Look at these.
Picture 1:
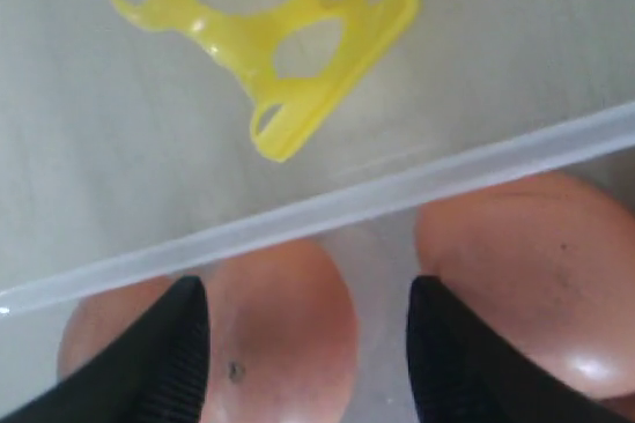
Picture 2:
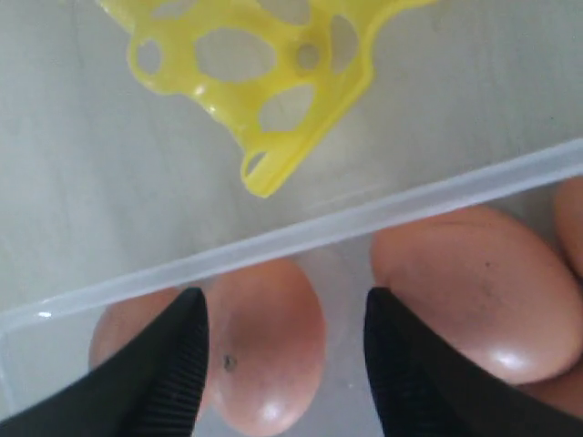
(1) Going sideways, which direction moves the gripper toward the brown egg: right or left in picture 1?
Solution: Right
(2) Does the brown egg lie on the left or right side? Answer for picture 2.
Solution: Right
